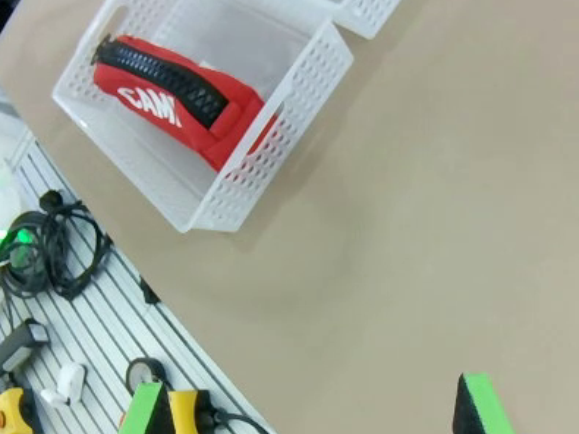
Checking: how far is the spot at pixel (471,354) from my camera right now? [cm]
36.3
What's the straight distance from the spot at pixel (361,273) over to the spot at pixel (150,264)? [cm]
23.0
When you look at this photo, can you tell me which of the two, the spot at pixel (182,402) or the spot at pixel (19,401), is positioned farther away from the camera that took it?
spot at pixel (19,401)
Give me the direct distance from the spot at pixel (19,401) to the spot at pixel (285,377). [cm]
57.8
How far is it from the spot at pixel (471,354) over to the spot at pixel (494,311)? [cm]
3.5
